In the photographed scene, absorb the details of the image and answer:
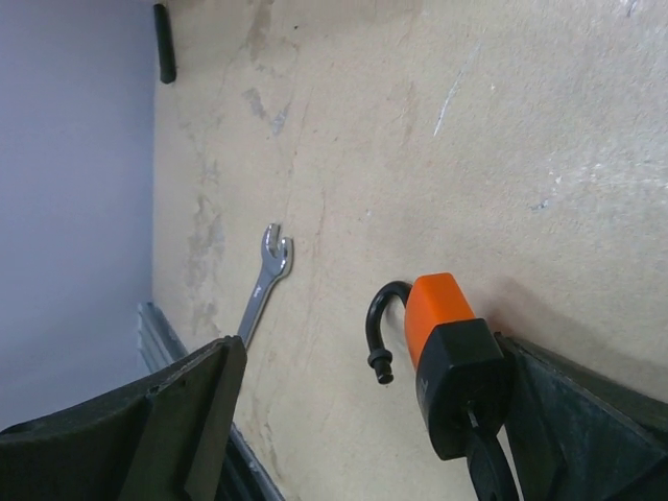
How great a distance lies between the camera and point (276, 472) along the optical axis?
32.3 cm

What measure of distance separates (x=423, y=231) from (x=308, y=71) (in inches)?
5.01

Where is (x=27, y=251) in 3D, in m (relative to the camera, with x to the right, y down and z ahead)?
(-0.356, 0.001, 0.557)

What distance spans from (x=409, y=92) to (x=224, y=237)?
0.762 ft

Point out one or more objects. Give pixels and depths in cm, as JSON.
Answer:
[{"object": "padlock", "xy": [442, 334], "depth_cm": 12.6}, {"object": "black-headed key", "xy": [486, 464], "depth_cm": 11.4}]

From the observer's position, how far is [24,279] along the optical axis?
1.855 feet

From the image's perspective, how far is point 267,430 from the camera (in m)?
0.331

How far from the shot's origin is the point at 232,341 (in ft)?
0.444

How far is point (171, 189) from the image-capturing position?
1.661 feet

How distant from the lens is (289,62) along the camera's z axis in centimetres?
27.4

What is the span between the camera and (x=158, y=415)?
3.52 inches

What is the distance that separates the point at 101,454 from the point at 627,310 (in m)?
0.128

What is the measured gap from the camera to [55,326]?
1.971 feet

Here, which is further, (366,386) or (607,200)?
(366,386)

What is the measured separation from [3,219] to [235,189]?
1.127 feet

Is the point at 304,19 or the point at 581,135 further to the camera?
the point at 304,19

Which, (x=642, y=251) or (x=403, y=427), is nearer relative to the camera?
(x=642, y=251)

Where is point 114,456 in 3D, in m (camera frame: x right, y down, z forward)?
(-0.035, 0.033, 0.075)
